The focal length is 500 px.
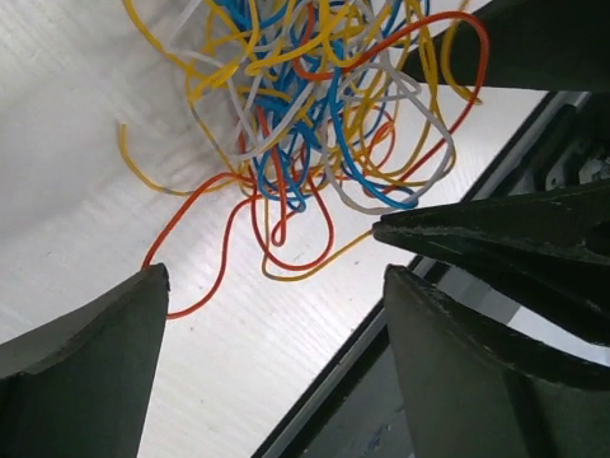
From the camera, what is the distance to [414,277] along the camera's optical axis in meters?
0.134

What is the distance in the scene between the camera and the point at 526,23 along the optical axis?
0.527 feet

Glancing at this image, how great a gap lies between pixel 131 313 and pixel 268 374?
16.2cm

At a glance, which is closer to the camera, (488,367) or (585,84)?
(488,367)

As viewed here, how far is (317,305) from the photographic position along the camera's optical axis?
27.4cm

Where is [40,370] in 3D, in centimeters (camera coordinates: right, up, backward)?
(-4.0, -2.2, -7.4)

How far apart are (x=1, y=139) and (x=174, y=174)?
0.061m

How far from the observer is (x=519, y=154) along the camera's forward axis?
1.168ft

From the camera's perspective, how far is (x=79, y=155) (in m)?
0.163

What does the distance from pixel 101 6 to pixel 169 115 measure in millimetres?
42

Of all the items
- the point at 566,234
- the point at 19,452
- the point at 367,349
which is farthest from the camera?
the point at 367,349

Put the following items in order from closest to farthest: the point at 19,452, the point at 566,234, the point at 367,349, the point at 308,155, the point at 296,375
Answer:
1. the point at 19,452
2. the point at 566,234
3. the point at 308,155
4. the point at 296,375
5. the point at 367,349

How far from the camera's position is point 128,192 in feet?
0.587

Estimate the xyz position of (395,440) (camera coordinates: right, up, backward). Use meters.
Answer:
(0.068, -0.159, -0.381)

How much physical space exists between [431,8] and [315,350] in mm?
192

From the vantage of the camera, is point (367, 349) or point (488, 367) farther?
point (367, 349)

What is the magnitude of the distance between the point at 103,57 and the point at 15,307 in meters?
0.090

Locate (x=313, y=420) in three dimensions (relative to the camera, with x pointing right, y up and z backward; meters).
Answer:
(0.005, -0.120, -0.315)

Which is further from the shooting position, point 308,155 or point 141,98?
point 308,155

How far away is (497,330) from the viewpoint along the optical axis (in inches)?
3.79

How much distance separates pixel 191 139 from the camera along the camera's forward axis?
18.7 cm

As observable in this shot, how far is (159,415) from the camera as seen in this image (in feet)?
0.748

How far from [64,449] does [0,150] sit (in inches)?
4.04
